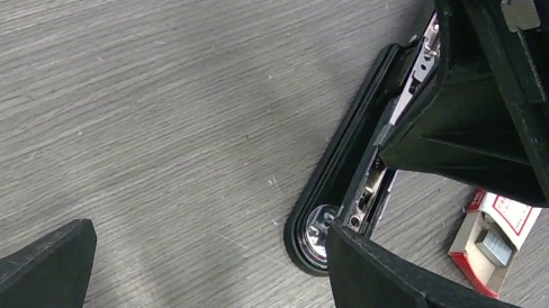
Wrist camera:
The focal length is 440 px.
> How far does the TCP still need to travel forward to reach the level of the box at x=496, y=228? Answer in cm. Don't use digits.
six centimetres
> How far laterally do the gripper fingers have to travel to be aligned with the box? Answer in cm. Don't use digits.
right by seventeen centimetres
